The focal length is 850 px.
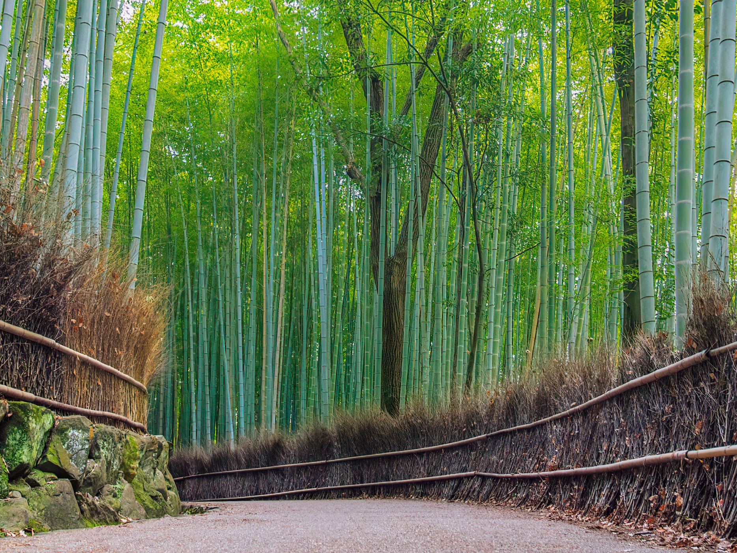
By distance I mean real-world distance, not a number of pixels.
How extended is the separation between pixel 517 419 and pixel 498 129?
127 inches

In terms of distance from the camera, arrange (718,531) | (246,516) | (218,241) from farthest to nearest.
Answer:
(218,241)
(246,516)
(718,531)

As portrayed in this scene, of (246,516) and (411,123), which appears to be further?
(411,123)

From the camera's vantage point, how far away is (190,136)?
9.86m

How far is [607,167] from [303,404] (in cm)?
478

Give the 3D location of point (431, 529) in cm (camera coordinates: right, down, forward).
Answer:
(22, 87, 291)

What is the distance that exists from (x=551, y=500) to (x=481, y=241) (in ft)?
12.3

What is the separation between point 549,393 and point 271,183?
6524 millimetres

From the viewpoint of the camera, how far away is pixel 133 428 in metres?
4.50

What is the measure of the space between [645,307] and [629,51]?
10.1 feet

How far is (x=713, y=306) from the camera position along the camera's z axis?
9.00ft

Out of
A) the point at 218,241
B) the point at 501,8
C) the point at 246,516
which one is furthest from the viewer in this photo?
the point at 218,241

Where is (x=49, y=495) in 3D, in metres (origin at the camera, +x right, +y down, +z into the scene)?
(-1.11, 0.76, 2.99)

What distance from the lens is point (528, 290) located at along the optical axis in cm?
964

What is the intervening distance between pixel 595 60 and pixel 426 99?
9.41ft

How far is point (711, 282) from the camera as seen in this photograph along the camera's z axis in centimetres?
283

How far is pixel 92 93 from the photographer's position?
5.19 m

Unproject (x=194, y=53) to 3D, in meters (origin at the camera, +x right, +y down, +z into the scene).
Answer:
(-1.89, -2.42, 9.26)

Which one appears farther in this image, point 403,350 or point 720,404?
point 403,350

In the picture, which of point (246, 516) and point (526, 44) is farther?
point (526, 44)

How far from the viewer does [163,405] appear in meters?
11.5

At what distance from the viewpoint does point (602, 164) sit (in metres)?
7.08

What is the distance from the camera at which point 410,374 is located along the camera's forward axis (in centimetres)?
833
